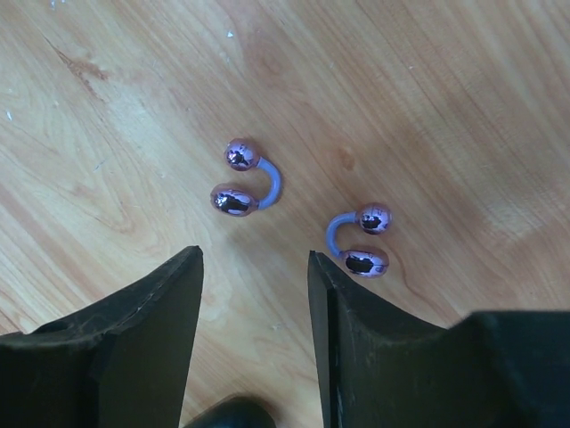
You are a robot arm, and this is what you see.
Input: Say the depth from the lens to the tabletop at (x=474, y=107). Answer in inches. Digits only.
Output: 5.4
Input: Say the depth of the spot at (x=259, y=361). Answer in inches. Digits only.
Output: 7.3
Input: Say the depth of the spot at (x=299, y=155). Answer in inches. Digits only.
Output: 6.0
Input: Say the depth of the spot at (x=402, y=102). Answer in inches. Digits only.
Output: 5.5
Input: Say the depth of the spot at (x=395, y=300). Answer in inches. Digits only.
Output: 6.5
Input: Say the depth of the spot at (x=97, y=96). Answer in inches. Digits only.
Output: 6.1
